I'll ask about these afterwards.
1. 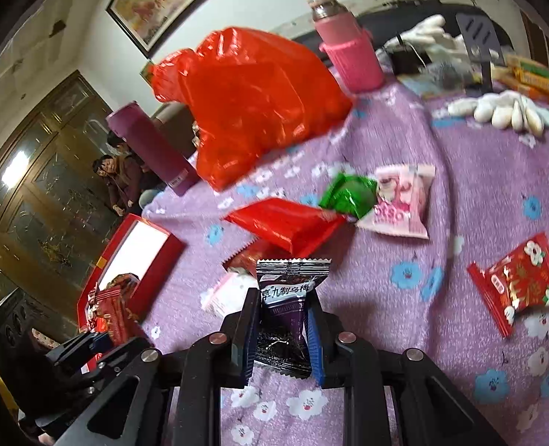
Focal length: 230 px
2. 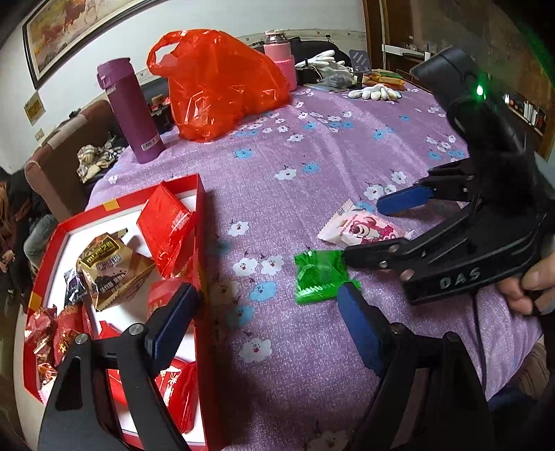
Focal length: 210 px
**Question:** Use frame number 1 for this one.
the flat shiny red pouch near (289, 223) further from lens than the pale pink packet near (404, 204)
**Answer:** Yes

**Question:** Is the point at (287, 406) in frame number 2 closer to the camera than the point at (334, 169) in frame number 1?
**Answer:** Yes

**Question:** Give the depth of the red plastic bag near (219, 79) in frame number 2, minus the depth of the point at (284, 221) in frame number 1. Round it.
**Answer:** 13 cm

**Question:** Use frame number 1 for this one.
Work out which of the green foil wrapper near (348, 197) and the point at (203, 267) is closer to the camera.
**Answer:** The green foil wrapper near (348, 197)

